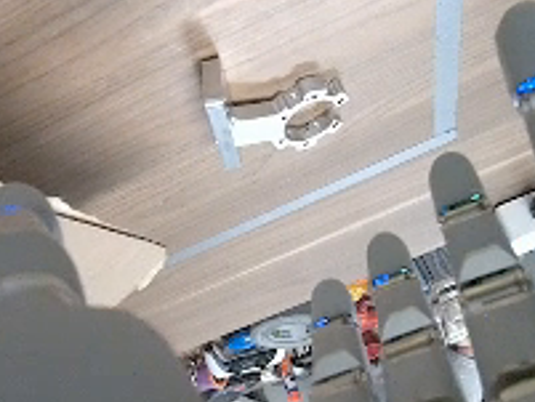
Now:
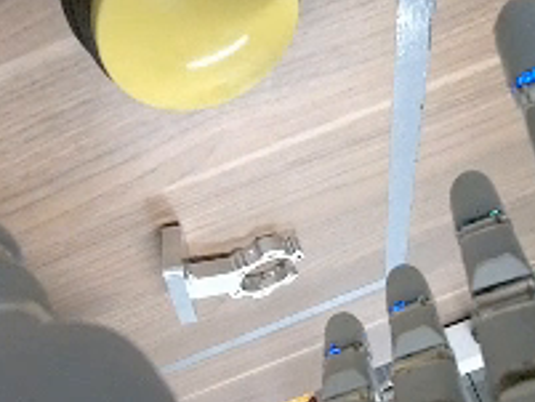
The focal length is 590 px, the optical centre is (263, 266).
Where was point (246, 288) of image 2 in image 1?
[290, 138]
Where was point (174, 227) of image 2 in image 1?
[214, 62]
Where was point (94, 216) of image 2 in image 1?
[134, 45]
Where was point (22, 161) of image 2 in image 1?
out of view
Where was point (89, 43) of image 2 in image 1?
out of view
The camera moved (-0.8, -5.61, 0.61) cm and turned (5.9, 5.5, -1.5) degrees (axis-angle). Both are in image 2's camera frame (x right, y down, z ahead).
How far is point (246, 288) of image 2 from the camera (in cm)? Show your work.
Match in image 1: (290, 138)
Lens distortion: small, but non-square pixels can throw off triangulation
Depth by eye ≈ 43.1 cm
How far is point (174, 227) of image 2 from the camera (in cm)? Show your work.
Match in image 1: (214, 62)
Lens distortion: small, but non-square pixels can throw off triangulation
Depth by eye ≈ 35.2 cm
